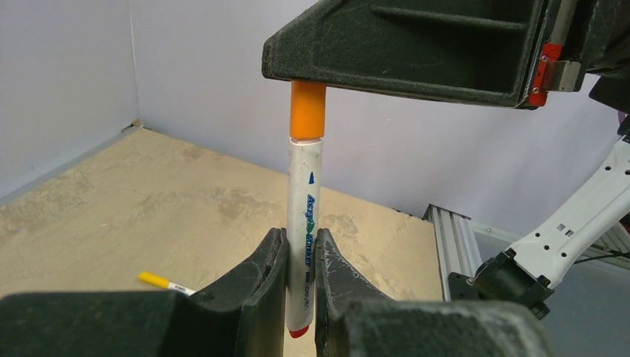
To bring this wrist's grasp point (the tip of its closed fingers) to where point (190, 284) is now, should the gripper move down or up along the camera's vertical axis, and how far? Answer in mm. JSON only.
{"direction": "down", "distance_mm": 121}

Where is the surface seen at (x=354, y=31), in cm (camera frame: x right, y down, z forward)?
(1.1, -4.6, 9.8)

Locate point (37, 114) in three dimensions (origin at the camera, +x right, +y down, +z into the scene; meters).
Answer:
(-0.473, -0.113, 0.531)

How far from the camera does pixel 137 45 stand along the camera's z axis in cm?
68.7

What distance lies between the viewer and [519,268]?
407 millimetres

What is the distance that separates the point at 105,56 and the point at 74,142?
179 mm

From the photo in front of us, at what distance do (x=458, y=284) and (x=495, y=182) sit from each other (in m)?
0.255

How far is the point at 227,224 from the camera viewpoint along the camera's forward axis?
0.562m

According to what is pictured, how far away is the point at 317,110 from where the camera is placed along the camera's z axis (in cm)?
10.9

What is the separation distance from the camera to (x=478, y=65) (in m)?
0.110

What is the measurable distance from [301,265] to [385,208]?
609 millimetres

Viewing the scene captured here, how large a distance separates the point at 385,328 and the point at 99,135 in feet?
2.654

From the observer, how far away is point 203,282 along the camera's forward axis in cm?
45.7

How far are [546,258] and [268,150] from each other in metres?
0.561

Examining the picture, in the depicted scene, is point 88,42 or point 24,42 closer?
point 24,42

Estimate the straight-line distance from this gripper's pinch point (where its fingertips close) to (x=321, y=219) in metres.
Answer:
0.485

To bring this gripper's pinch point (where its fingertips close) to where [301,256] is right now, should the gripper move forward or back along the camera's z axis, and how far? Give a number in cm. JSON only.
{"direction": "back", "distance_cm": 2.6}

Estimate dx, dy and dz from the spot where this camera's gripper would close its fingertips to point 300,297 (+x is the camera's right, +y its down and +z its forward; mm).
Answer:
(0, 22, -22)

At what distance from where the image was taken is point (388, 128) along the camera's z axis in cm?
66.4

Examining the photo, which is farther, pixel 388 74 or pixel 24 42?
pixel 24 42

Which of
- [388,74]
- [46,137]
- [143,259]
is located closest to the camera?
[388,74]

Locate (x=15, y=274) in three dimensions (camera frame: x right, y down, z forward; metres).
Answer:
(-0.387, 0.118, 0.403)

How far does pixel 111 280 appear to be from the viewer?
427mm

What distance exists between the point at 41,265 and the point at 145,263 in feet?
0.405

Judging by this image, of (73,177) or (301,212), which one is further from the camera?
(73,177)

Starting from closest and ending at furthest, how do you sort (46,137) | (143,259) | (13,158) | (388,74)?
(388,74) → (143,259) → (13,158) → (46,137)

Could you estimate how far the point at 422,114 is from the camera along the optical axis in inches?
25.10
